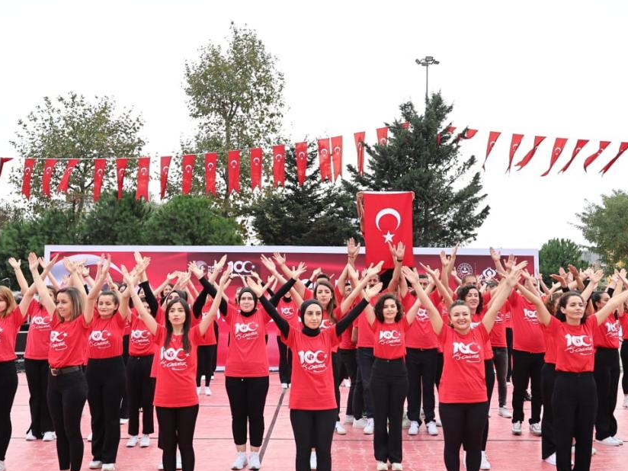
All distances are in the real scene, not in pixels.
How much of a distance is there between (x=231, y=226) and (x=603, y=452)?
75.6 ft

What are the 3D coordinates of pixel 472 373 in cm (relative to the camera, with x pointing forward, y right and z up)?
(657, 138, -120)

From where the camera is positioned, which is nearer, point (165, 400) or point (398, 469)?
point (165, 400)

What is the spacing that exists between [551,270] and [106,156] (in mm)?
28347

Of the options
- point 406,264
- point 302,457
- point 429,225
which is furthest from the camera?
point 429,225

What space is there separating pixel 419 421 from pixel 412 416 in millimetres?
277

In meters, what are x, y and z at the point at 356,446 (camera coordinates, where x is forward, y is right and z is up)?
(9.14, 0.51, -2.54)

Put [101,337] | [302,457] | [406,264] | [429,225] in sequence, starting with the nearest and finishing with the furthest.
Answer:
[302,457], [101,337], [406,264], [429,225]

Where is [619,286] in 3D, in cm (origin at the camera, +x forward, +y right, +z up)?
(796, 321, -54)

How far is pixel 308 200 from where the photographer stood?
112 ft

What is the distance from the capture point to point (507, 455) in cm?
872

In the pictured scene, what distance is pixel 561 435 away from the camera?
22.3ft

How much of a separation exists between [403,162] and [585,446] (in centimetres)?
2970

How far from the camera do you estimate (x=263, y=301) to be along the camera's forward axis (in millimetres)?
6902

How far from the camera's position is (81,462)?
695cm

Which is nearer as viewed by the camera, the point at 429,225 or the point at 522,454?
the point at 522,454

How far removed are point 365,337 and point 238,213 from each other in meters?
27.7

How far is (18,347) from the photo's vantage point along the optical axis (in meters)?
16.2

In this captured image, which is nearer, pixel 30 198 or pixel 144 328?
pixel 144 328

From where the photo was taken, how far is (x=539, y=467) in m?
8.12

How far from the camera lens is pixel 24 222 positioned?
3004 centimetres

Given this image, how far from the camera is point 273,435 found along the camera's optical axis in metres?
9.84

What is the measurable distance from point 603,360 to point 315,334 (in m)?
3.81
